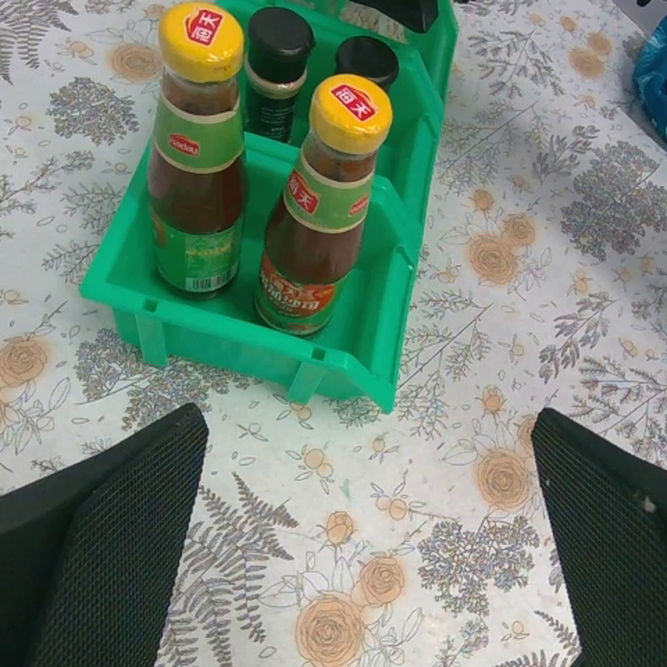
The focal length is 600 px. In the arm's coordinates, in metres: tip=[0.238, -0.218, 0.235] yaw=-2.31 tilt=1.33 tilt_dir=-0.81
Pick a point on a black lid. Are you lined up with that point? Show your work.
Black lid: pixel (366, 59)
Where the gripper would land if lowered straight down: (272, 534)
Offset right in the image ≈ 0.024 m
Offset up in the image ≈ 0.271 m
Image right, in the arm's axes = (cos(yaw), sin(yaw)) = (cos(-2.31), sin(-2.31)) = (-0.674, -0.739)
Image up, in the arm's axes = (-sin(yaw), cos(yaw)) = (0.739, -0.674)
Move = offset right * image right + offset up * image up = 0.024 * (-0.674, -0.739) + 0.271 * (0.739, -0.674) = (0.184, -0.200) m
Goal = tip + move = (0.238, -0.218) + (0.184, -0.200) = (0.422, -0.418) m
Length of the move = sqrt(0.184^2 + (-0.200)^2) = 0.272 m
Lined up (within 0.02 m)? 0.272 >= 0.02, so no
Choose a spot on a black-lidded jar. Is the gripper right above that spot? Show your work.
Black-lidded jar: pixel (280, 47)
Where the gripper would land if lowered straight down: (272, 534)
Offset right in the image ≈ -0.030 m
Offset up in the image ≈ 0.264 m
Image right, in the arm's axes = (cos(yaw), sin(yaw)) = (cos(-2.31), sin(-2.31)) = (-0.674, -0.739)
Image up, in the arm's axes = (-sin(yaw), cos(yaw)) = (0.739, -0.674)
Move = offset right * image right + offset up * image up = -0.030 * (-0.674, -0.739) + 0.264 * (0.739, -0.674) = (0.215, -0.156) m
Goal = tip + move = (0.238, -0.218) + (0.215, -0.156) = (0.453, -0.374) m
Length of the move = sqrt(0.215^2 + (-0.156)^2) = 0.266 m
Lined up (within 0.02 m)? 0.266 >= 0.02, so no
